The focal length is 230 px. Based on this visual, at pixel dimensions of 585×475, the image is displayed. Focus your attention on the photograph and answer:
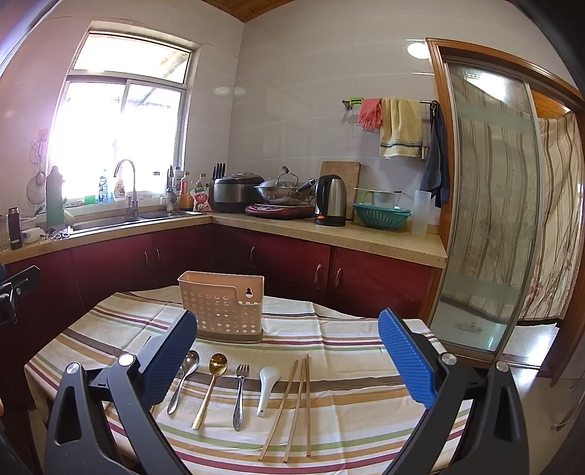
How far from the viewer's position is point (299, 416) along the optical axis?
0.953 feet

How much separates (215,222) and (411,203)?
1.085 metres

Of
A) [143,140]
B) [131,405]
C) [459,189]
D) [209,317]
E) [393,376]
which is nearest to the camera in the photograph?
[131,405]

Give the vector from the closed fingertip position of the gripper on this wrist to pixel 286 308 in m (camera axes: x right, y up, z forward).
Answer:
(0.003, -0.143, 0.542)

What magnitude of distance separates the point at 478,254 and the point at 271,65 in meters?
2.130

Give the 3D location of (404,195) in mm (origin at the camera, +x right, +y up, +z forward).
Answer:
(662, 306, 1102)

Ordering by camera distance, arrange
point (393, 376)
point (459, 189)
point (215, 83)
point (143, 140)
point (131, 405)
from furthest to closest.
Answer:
point (215, 83) > point (143, 140) > point (459, 189) > point (393, 376) > point (131, 405)

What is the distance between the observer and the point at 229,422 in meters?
0.266

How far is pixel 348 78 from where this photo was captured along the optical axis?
1103 mm

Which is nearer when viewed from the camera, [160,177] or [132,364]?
[132,364]

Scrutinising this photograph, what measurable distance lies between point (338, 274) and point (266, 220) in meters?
0.443

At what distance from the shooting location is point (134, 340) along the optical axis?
16.23 inches

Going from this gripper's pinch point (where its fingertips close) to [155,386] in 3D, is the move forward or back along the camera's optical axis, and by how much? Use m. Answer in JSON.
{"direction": "back", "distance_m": 0.064}

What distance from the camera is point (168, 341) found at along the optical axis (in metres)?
0.083

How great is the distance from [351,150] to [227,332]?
122.0 cm

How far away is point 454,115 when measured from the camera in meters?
0.806

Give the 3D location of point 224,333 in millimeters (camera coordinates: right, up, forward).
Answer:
(-138, -187, 467)

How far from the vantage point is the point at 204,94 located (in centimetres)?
148.6

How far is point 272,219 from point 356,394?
903 mm

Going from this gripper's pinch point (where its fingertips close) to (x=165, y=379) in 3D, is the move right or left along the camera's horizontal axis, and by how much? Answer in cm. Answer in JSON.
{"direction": "left", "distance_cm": 5.2}

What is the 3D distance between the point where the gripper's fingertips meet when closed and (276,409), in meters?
0.287

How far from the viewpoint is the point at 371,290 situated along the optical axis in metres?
0.763

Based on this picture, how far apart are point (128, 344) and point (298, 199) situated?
40.64 inches

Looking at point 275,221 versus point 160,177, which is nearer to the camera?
point 275,221

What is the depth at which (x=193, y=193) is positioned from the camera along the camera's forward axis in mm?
1395

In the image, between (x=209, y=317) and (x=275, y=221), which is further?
(x=275, y=221)

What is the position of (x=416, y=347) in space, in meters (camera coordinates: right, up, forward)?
(0.056, -0.042, 0.077)
